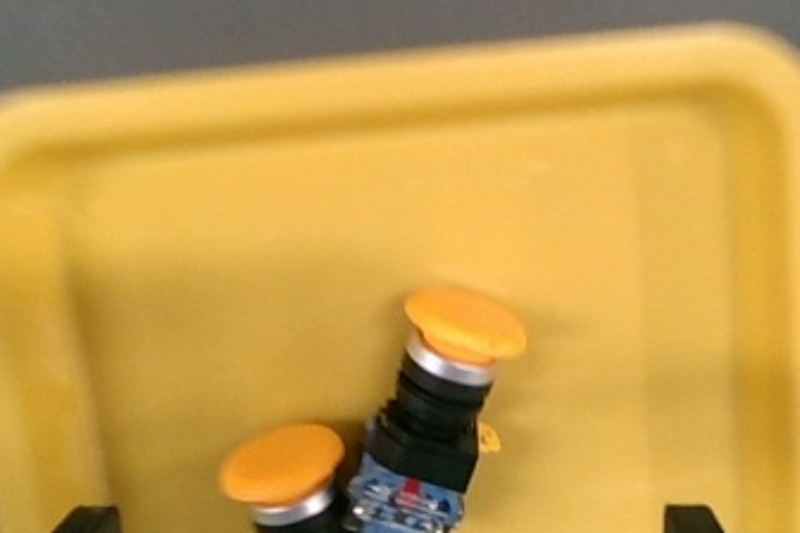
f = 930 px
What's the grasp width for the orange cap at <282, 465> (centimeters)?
approx. 3.9 centimeters
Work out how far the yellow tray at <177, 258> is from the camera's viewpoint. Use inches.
approx. 11.8 inches
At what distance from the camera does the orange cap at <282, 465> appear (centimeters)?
approx. 28.6 centimeters
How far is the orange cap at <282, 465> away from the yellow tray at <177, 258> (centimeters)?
approx. 7.5 centimeters
